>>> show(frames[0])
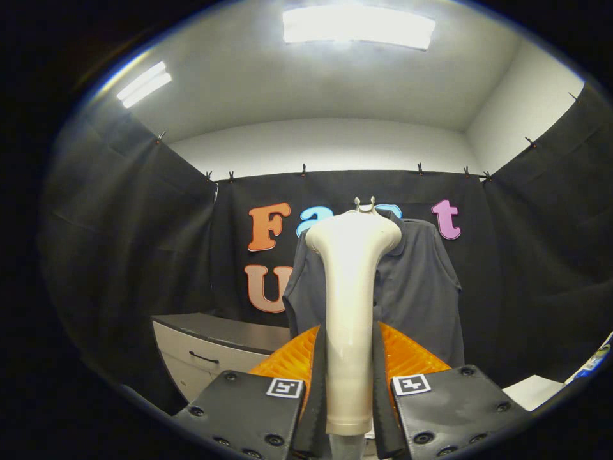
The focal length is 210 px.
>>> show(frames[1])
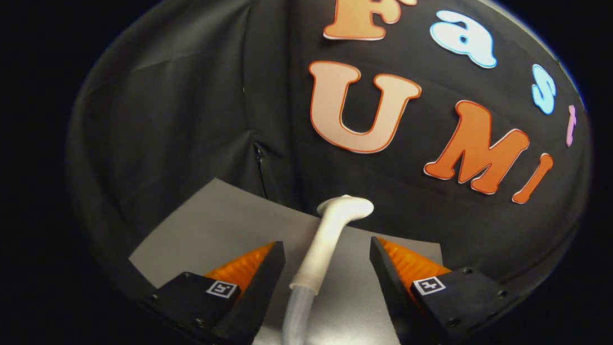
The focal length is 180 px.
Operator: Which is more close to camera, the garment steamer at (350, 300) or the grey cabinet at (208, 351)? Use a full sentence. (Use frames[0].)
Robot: Of the garment steamer at (350, 300) and the grey cabinet at (208, 351), the one in front from the camera's view is the garment steamer.
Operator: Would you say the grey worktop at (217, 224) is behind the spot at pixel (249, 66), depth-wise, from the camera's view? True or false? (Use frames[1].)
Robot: False
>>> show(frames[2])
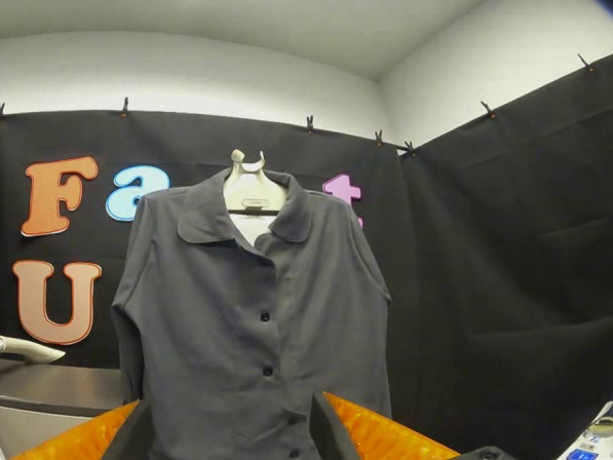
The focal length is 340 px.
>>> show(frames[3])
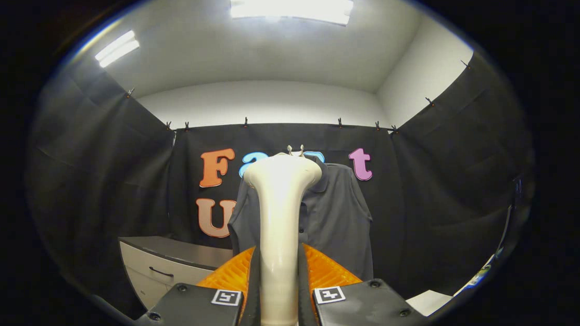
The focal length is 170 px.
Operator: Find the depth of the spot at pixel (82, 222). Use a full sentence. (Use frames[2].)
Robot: The spot at pixel (82, 222) has a depth from the camera of 95.2 cm.
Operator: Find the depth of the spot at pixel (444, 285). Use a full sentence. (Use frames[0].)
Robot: From the lens, the spot at pixel (444, 285) is about 41.7 cm away.
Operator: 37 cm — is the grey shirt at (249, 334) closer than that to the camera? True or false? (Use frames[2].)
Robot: False
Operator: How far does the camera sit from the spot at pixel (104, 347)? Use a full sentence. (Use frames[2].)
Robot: The camera sees the spot at pixel (104, 347) at a depth of 88.0 cm.
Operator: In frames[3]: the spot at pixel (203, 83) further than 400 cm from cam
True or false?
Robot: False
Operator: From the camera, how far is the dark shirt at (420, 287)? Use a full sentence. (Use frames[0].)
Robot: The dark shirt at (420, 287) appears at a camera distance of 44.9 cm.
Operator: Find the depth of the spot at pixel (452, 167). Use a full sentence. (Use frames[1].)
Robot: The spot at pixel (452, 167) appears at a camera distance of 47.5 cm.
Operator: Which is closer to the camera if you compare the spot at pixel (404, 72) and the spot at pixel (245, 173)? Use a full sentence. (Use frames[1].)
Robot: When the spot at pixel (404, 72) and the spot at pixel (245, 173) are compared by distance to the camera, the closer is the spot at pixel (404, 72).
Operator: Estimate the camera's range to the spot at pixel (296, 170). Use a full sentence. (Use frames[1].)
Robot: The spot at pixel (296, 170) lies at roughly 81.4 cm from the camera.
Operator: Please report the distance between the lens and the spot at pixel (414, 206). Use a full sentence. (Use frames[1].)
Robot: The distance between the lens and the spot at pixel (414, 206) is 62.4 cm.
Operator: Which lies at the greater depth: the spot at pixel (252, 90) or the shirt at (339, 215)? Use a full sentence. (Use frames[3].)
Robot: Of the spot at pixel (252, 90) and the shirt at (339, 215), the one sitting further away is the spot at pixel (252, 90).
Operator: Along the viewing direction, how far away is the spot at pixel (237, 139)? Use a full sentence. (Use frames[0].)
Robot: Along the camera's viewing axis, the spot at pixel (237, 139) is 261.1 cm out.
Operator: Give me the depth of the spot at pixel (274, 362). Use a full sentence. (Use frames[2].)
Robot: The distance from the camera to the spot at pixel (274, 362) is 48.4 cm.
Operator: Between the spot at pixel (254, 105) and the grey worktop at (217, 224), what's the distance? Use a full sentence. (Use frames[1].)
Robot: The vector from the spot at pixel (254, 105) to the grey worktop at (217, 224) has a length of 53.0 cm.
